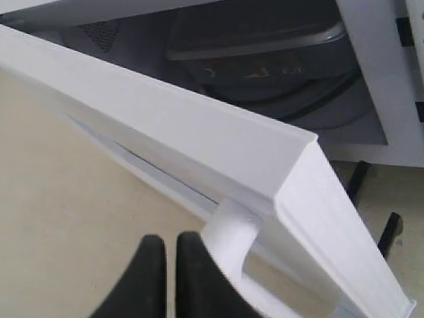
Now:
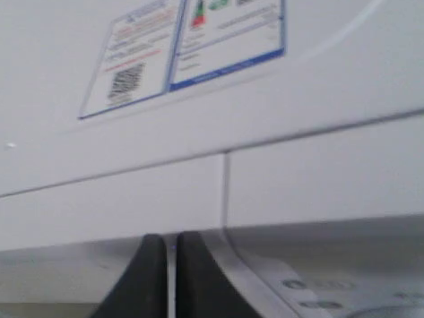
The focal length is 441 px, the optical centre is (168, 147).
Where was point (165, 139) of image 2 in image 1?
out of view
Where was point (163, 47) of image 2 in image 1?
out of view
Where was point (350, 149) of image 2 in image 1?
out of view
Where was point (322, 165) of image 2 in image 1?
out of view
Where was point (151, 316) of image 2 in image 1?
on the gripper
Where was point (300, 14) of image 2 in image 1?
out of view
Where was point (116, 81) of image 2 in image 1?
out of view
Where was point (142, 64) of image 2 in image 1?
out of view
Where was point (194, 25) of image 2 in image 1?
out of view
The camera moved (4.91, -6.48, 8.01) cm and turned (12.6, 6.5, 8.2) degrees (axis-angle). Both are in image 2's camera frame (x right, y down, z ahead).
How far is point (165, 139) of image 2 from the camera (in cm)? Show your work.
Match in image 1: out of view, so can't triangulate
Depth ~ 15.5 cm
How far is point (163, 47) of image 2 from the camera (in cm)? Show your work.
Match in image 1: out of view, so can't triangulate
Depth ~ 19.3 cm
